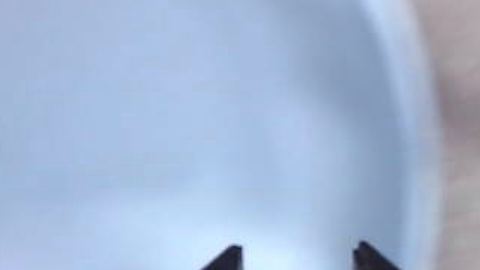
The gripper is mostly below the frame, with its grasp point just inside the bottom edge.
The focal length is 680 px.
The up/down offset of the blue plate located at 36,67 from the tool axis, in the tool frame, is 2.8 cm up.
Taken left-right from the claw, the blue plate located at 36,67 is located 6.4 cm left.
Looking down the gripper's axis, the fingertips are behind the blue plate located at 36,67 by 4.6 cm.
